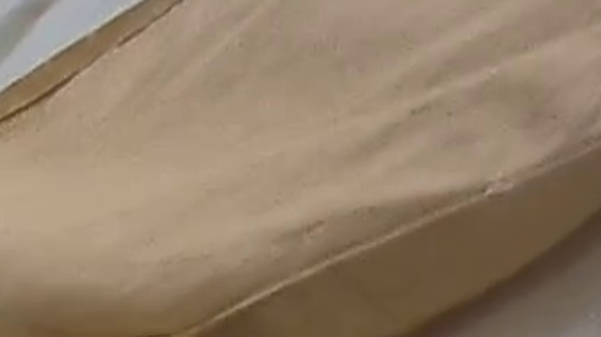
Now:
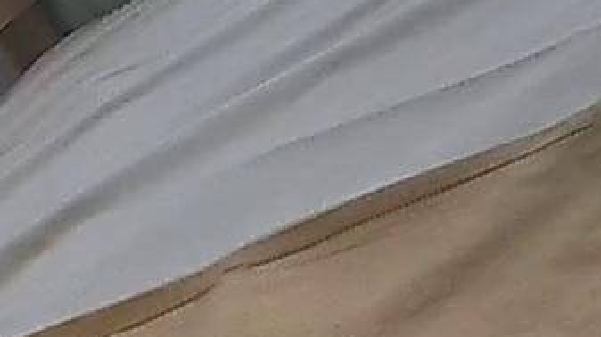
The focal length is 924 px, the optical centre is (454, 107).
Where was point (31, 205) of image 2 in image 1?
out of view
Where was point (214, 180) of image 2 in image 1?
out of view
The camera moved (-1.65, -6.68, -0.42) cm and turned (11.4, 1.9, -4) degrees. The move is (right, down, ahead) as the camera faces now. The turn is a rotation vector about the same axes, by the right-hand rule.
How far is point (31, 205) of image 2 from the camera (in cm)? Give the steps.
Same point in image 1: out of view, so can't triangulate
Estimated depth ≈ 69.7 cm
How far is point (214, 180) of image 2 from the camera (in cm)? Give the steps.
Same point in image 1: out of view, so can't triangulate
Estimated depth ≈ 53.7 cm
